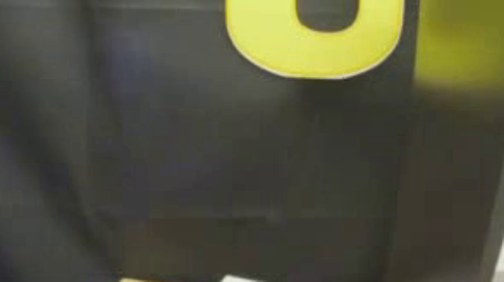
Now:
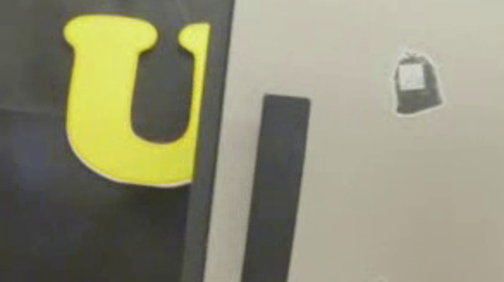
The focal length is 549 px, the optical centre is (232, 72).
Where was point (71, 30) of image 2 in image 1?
out of view
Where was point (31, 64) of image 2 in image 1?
out of view
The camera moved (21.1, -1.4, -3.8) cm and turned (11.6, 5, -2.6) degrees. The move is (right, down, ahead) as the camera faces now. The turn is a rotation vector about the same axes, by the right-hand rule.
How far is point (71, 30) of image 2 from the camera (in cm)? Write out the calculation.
In image 1: out of view, so can't triangulate
Depth ≈ 98.3 cm
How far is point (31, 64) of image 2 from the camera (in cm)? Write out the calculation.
In image 1: out of view, so can't triangulate
Depth ≈ 97.5 cm
